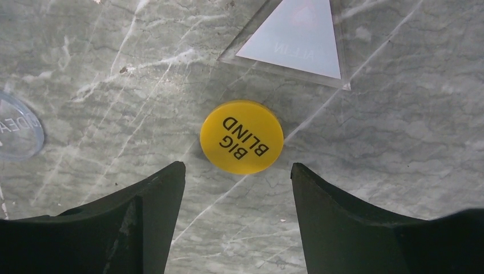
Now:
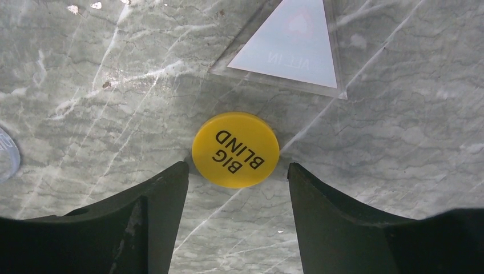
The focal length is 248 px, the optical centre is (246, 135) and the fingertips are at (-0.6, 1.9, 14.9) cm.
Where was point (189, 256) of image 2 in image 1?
[194, 240]
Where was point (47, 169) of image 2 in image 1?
[67, 148]
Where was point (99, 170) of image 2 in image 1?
[113, 151]
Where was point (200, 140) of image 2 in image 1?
[208, 125]
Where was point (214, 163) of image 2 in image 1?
[220, 149]
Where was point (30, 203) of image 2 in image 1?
[51, 180]
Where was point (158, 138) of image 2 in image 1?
[169, 123]
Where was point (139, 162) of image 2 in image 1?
[151, 145]
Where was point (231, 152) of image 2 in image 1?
[237, 138]
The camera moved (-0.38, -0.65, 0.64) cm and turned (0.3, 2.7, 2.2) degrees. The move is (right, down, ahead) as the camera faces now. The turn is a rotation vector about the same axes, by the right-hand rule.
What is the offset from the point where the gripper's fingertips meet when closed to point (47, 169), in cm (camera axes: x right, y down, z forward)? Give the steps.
Same point in image 1: (67, 148)
Lens distortion: small
Without the rotation = (67, 148) rotated by (-0.3, -2.7, -2.2) degrees = (49, 157)
Disparity in y = 157 - 169 = -12 px
Pixels from centre = 157 - 135 = 22 px
Depth = (focal length * move down - pixels from centre * move ahead) / disparity = (248 * (-0.65) - 22 * 0.64) / (-12) = (-161.2 - 14.08) / (-12) = -175.28 / (-12) = 14.6 cm
Right of the camera: about -11.9 cm
Down from the camera: about 2.0 cm
Offset = (right, down, depth) - fingertips = (-11.9, 2.0, 14.6) - (-0.6, 1.9, 14.9) = (-11.3, 0.1, -0.3) cm
Would the fingertips close on that exact spot? no
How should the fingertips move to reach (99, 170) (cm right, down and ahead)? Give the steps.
Same point in image 1: (113, 151)
Lens distortion: small
Without the rotation = (113, 151) rotated by (-0.3, -2.7, -2.2) degrees = (98, 158)
Disparity in y = 158 - 170 = -12 px
Pixels from centre = 158 - 135 = 23 px
Depth = (focal length * move down - pixels from centre * move ahead) / disparity = (248 * (-0.65) - 23 * 0.64) / (-12) = (-161.2 - 14.72) / (-12) = -175.92 / (-12) = 14.7 cm
Right of the camera = (x - centre x) * depth / focal length = (99 - 246) * 14.7 / 248 = -8.7 cm
Down from the camera = (y - centre y) * depth / focal length = (170 - 135) * 14.7 / 248 = 2.1 cm
Offset = (right, down, depth) - fingertips = (-8.7, 2.1, 14.7) - (-0.6, 1.9, 14.9) = (-8.1, 0.2, -0.2) cm
Would the fingertips close on that exact spot? no
